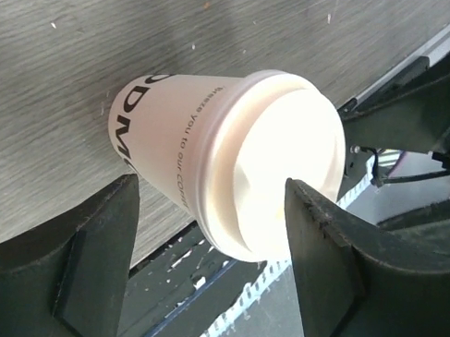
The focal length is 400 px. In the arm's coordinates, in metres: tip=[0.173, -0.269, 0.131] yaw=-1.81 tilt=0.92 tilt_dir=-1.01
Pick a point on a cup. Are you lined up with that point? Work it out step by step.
Cup: at (215, 136)
Where the gripper would land if it went straight down: (190, 175)
Offset right in the image: about 0.010 m
Offset up in the image: about 0.016 m
Image right, in the arm's axes = (cos(yaw), sin(yaw)) = (cos(-1.81), sin(-1.81)) = (-0.237, -0.972)
Image up, in the arm's axes = (-sin(yaw), cos(yaw)) = (0.972, -0.237)
Move = offset right * image right + offset up * image up = 0.010 * (-0.237, -0.972) + 0.016 * (0.972, -0.237) = (0.013, -0.014) m
Goal = tip + move = (0.173, -0.269) + (0.013, -0.014) = (0.186, -0.283) m
Length of the move = sqrt(0.013^2 + (-0.014)^2) = 0.019 m
Lined up (within 0.02 m)? 0.019 < 0.02, so yes
